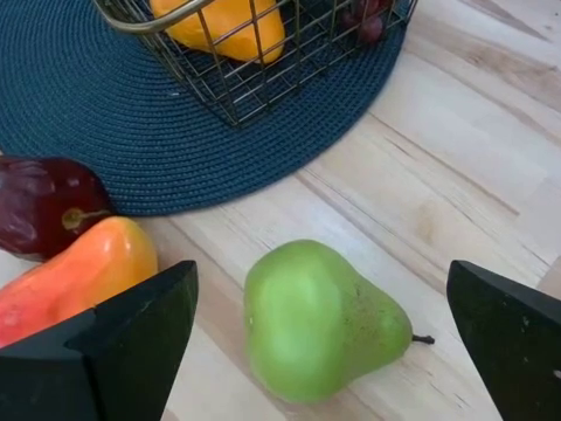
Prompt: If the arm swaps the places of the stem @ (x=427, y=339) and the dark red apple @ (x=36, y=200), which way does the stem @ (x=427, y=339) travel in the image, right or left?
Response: Left

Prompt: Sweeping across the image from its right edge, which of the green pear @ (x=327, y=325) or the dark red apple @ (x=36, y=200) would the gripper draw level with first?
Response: The green pear

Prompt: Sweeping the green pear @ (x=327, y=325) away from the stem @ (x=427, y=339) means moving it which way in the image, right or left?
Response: Left

